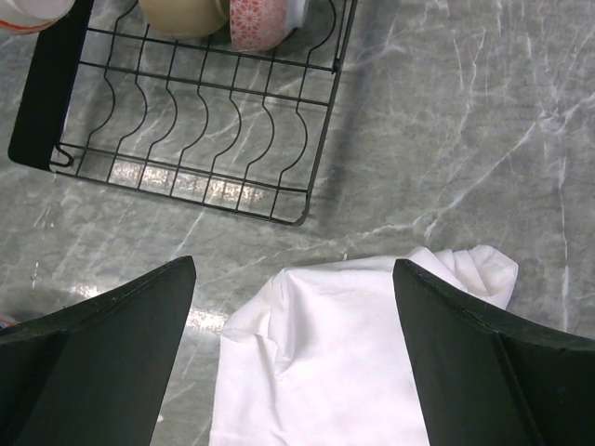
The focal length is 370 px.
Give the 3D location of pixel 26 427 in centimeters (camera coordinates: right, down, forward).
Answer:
(-5.0, 3.7, 6.5)

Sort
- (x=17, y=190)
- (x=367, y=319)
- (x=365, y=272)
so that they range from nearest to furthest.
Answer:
(x=365, y=272)
(x=367, y=319)
(x=17, y=190)

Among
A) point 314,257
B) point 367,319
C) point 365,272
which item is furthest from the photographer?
point 314,257

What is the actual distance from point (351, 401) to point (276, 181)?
237 millimetres

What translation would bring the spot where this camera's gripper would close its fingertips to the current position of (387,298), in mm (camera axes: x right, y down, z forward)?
(81, 52, 184)

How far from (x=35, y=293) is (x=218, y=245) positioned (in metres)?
0.217

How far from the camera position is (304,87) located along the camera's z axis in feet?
1.283

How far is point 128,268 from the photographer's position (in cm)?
39.9

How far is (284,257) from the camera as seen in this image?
1.266 feet

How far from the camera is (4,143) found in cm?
41.7

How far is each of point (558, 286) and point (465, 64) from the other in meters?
0.247

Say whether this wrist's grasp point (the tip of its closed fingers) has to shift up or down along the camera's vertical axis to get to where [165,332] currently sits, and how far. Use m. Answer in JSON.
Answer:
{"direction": "down", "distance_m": 0.018}

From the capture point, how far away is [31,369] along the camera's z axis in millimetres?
63

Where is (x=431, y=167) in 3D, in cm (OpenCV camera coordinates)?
(13.2, -5.5, 37.8)

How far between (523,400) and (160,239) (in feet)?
1.277

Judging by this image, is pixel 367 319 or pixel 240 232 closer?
pixel 367 319

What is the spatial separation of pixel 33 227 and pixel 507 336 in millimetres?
487

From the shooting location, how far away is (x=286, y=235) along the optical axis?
38.7 cm

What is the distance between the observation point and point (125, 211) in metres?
0.402

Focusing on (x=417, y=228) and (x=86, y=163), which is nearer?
(x=417, y=228)

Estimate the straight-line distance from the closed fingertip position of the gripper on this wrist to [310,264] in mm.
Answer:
236

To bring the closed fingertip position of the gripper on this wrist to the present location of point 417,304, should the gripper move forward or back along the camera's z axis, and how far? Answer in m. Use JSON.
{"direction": "back", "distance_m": 0.033}

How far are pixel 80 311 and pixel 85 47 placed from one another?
440 millimetres

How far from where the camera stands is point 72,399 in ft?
0.240

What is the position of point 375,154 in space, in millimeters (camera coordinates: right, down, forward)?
(74, -70, 383)

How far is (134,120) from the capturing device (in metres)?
0.406

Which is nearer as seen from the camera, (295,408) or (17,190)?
(295,408)
